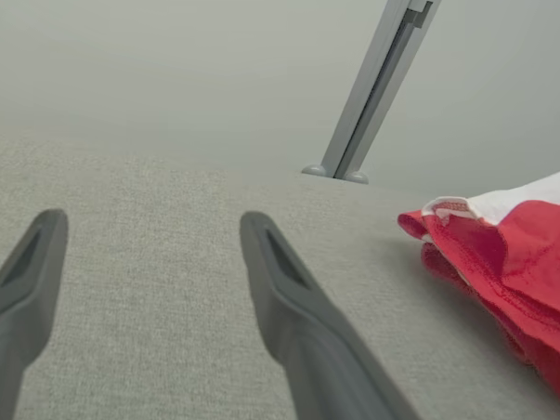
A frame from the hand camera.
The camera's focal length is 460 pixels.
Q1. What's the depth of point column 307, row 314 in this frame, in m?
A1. 0.080 meters.

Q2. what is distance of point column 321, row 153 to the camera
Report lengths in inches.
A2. The camera is 29.7 inches from point column 321, row 153.

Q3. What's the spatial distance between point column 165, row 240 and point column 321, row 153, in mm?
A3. Just about 503 millimeters.

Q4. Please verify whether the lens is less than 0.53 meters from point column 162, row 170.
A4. yes

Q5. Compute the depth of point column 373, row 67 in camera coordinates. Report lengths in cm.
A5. That's 69.7 centimeters.

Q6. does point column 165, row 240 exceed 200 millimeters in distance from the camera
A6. yes

